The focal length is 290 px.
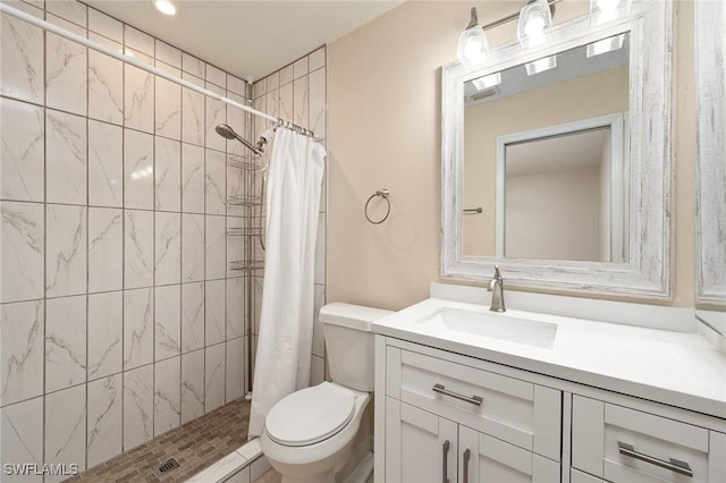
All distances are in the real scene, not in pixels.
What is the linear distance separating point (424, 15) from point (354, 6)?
389 millimetres

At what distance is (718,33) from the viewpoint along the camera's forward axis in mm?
841

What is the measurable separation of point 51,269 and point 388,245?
166 cm

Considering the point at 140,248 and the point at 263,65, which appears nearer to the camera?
the point at 140,248

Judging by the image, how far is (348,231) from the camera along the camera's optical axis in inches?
70.5

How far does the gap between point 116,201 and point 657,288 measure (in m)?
2.46

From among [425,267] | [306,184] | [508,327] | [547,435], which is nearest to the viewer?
[547,435]

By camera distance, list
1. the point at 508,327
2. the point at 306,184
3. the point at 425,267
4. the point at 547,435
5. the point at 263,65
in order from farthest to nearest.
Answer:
the point at 263,65, the point at 306,184, the point at 425,267, the point at 508,327, the point at 547,435

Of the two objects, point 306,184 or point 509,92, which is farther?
point 306,184

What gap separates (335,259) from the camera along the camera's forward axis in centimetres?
185

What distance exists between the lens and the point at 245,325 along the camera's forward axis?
2266 millimetres

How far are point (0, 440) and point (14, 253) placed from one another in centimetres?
82

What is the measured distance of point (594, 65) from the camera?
110 cm

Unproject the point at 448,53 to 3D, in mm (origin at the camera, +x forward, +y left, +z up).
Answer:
(1417, -413, 906)

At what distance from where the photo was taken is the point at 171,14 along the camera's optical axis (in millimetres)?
1608

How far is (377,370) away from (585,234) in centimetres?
94

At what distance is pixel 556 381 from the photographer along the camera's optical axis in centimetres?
72

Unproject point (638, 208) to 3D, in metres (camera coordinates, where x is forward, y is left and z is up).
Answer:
(1.01, -0.94, 0.11)

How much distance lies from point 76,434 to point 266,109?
2.24 m

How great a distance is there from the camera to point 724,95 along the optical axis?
2.69ft

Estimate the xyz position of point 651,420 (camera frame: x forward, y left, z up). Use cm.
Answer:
(62, -61, -38)

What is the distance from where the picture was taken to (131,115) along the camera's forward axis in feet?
5.50

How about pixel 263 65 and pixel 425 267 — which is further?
pixel 263 65
